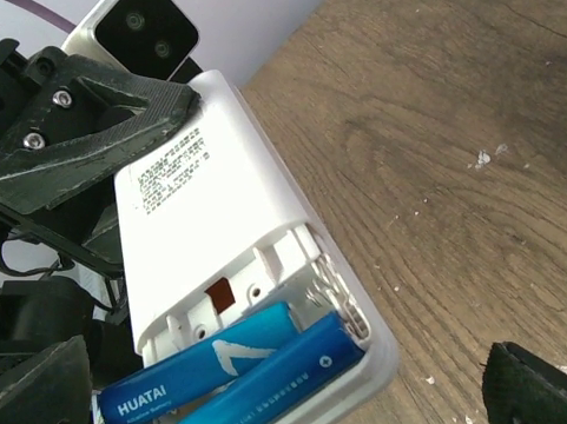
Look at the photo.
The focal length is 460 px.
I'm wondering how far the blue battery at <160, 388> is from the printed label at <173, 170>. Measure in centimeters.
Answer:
I get 6.7 centimeters.
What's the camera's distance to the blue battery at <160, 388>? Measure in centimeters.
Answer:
About 9.1 centimeters from the camera.
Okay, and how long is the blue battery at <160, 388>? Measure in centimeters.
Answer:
around 4.2 centimeters
